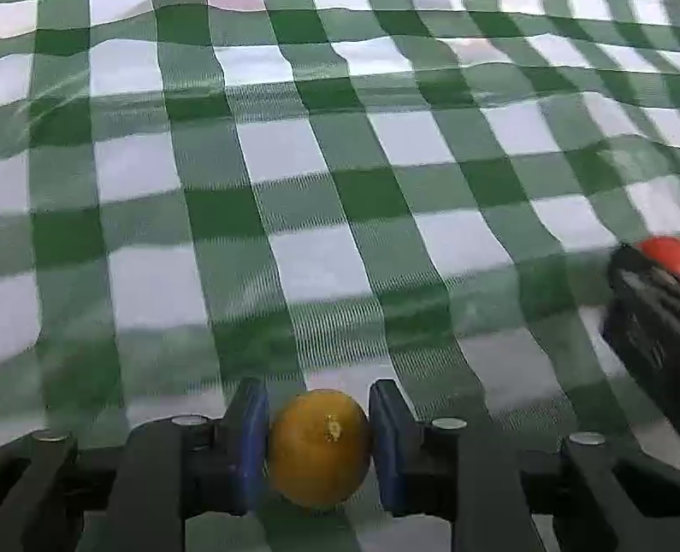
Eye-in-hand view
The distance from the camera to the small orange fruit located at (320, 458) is 13 cm.
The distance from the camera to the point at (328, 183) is 26 cm.
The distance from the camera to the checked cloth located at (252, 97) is 28 cm.
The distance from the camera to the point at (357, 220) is 25 cm.
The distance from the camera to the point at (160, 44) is 28 cm.
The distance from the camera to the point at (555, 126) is 31 cm.
